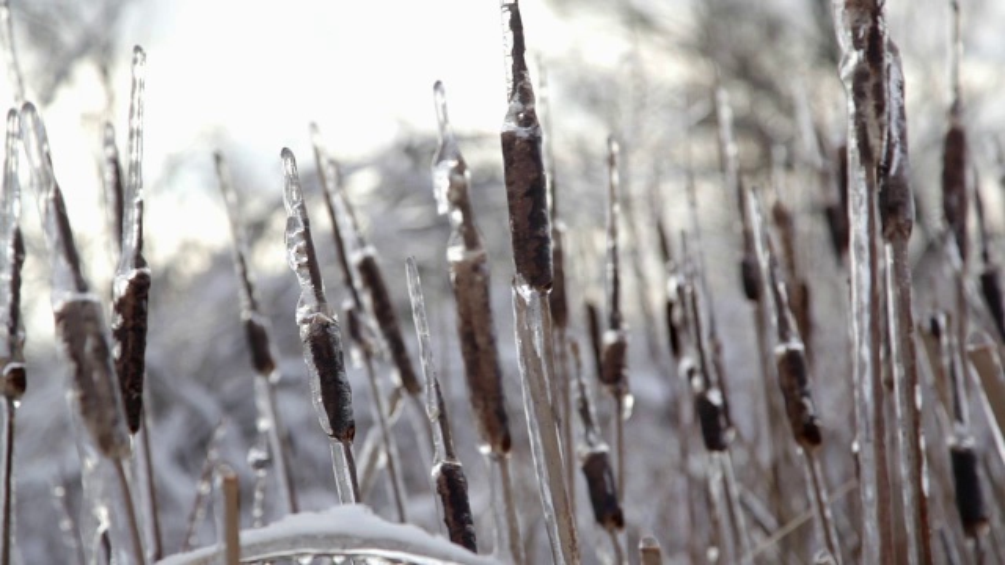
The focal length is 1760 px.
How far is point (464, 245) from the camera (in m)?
1.393
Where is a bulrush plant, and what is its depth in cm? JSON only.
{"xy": [369, 317], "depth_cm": 213.3}
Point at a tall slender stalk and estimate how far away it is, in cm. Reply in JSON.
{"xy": [258, 344], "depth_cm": 214.3}
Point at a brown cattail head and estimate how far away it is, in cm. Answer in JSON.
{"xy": [895, 159], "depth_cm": 144.7}
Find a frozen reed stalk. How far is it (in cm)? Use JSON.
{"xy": [131, 267], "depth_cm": 139.6}
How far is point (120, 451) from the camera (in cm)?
123.4
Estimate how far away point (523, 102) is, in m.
1.382
